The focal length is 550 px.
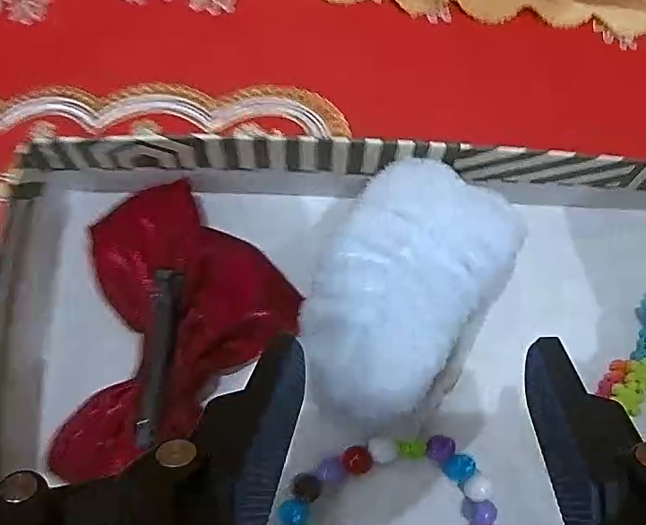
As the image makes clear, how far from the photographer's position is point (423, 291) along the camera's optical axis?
14.7 cm

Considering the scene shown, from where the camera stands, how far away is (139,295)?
17.3 cm

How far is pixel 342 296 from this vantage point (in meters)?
0.15

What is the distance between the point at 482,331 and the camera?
18.5cm

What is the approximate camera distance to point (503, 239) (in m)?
0.16

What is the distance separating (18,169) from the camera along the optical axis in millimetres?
164

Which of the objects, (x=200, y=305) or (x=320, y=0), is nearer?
(x=200, y=305)

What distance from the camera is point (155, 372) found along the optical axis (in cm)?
16.0

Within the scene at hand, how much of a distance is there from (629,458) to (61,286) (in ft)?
0.61

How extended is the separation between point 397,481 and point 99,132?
6.94 inches

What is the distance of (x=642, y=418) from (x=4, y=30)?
34.0cm

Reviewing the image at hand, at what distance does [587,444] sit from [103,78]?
23.1cm

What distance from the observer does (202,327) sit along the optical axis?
169 millimetres

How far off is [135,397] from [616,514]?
0.450ft

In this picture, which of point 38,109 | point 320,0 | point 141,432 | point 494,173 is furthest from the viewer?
point 320,0

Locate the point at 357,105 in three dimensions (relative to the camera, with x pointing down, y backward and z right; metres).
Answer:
(-0.064, -0.220, 0.013)

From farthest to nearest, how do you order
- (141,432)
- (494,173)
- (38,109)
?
(38,109) → (494,173) → (141,432)

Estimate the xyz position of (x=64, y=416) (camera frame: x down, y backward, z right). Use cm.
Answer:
(5.4, -17.3, -9.2)

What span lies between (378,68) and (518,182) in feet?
0.27

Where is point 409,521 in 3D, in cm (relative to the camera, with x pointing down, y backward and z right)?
(8.4, -16.4, 2.5)

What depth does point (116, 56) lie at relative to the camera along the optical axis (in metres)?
0.23

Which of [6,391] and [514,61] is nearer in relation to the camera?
[6,391]

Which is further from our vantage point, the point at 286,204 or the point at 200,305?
the point at 286,204
